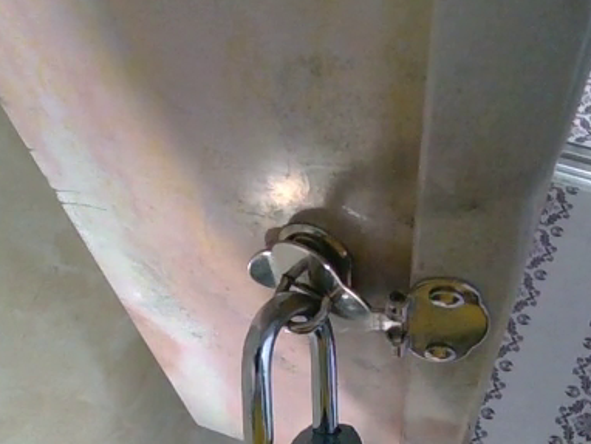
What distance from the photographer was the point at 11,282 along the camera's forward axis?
13.8 centimetres

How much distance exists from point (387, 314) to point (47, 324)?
0.095 meters

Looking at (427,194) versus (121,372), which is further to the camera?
(121,372)

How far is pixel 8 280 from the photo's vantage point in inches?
5.40

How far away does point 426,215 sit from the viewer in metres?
0.076

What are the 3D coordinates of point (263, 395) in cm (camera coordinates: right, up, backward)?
(-0.5, -2.8, -9.6)

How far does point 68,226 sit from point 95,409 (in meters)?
0.063

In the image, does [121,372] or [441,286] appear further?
[121,372]

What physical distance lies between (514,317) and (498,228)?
0.683 metres

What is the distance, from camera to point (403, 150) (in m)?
0.072

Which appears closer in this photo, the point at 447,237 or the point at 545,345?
the point at 447,237

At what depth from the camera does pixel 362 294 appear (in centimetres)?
9.5

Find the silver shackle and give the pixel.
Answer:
(279, 355)

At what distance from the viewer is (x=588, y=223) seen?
0.732 metres

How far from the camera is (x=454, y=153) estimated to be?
6.8 centimetres

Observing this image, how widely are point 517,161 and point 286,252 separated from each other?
3.8 centimetres

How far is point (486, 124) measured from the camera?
64mm

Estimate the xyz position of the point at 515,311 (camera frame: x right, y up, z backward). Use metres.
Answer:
(0.262, -0.106, -0.707)
